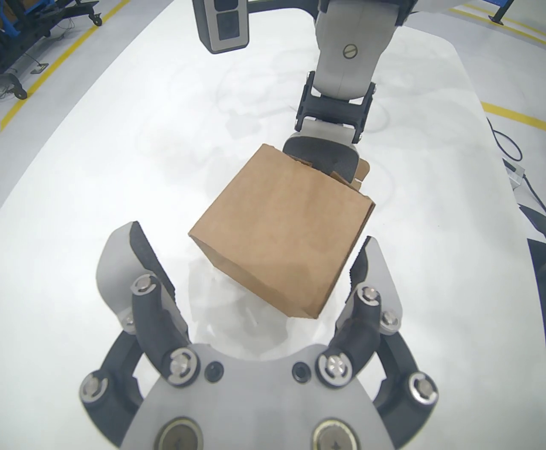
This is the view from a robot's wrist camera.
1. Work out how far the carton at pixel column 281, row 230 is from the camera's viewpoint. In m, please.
0.114
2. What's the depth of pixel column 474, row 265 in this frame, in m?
0.195
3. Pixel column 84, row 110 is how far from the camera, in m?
0.257
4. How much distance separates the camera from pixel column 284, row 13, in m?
0.371
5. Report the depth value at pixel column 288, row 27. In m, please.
0.350
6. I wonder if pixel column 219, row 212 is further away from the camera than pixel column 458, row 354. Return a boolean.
false
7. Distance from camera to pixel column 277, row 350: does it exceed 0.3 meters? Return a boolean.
false
